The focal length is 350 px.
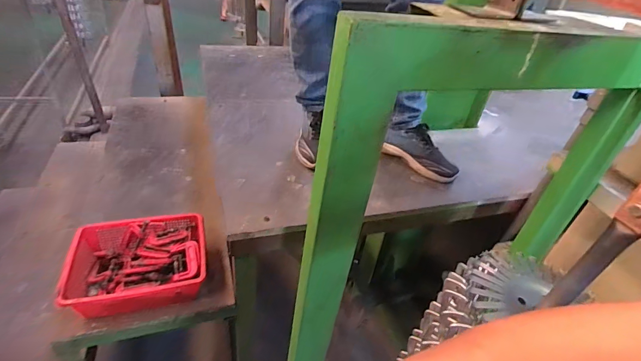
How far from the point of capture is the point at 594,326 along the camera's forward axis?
10.65 inches

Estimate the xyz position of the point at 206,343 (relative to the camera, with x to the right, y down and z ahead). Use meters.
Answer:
(-0.470, 0.675, 1.461)

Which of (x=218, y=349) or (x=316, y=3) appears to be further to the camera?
(x=218, y=349)

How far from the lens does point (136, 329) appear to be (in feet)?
2.692

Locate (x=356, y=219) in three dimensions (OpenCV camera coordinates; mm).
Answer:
(56, 60, 547)

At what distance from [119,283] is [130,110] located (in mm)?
981

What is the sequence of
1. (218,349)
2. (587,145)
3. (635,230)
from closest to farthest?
(635,230) → (587,145) → (218,349)

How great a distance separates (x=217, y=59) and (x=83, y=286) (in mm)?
1031

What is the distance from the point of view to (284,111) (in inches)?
45.54

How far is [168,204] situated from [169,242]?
0.989 feet

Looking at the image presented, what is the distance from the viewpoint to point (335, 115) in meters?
0.426

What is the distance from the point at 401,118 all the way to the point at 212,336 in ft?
3.866

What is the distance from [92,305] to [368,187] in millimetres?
669

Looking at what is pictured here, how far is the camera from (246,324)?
1.033m

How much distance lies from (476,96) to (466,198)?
1.447ft

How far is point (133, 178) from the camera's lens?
126.0cm

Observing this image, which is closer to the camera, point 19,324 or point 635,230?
point 635,230

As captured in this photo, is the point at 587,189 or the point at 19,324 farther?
the point at 19,324

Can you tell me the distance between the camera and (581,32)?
48.3 centimetres

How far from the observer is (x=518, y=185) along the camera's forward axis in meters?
0.977

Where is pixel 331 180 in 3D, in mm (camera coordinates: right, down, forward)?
(14, 0, 481)

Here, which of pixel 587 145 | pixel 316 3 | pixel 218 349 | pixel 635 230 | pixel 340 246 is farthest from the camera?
pixel 218 349

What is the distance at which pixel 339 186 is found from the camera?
491 mm
